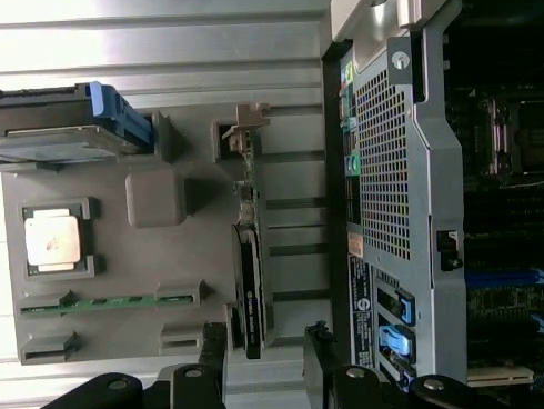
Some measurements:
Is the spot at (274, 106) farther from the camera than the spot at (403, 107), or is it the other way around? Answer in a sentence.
Looking at the spot at (274, 106) and the spot at (403, 107), the one further back is the spot at (274, 106).
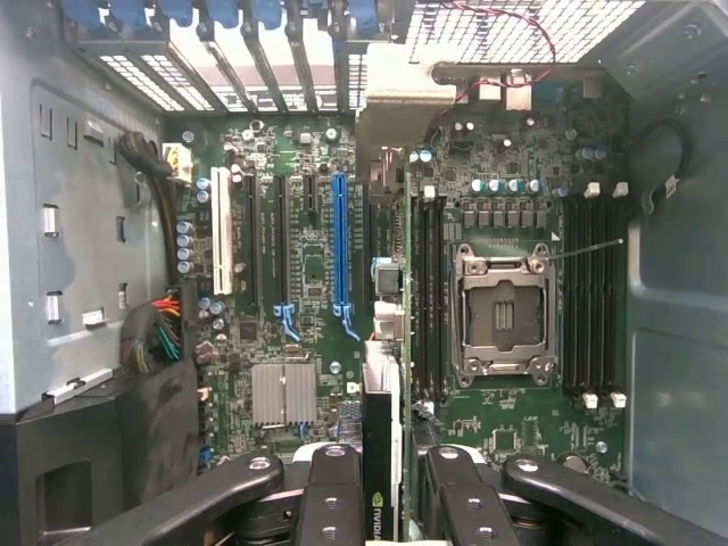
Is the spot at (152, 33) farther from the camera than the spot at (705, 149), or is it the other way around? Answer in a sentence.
Looking at the spot at (152, 33) and the spot at (705, 149), the one further back is the spot at (705, 149).
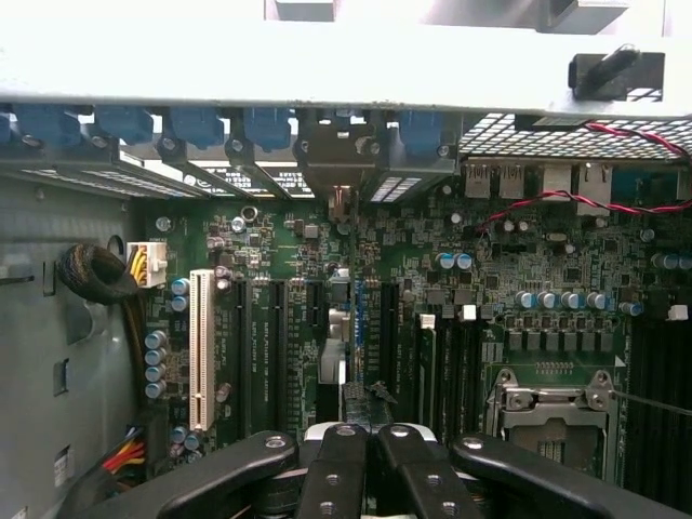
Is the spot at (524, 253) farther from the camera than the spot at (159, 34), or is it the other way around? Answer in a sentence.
Looking at the spot at (524, 253) and the spot at (159, 34), the one further back is the spot at (524, 253).
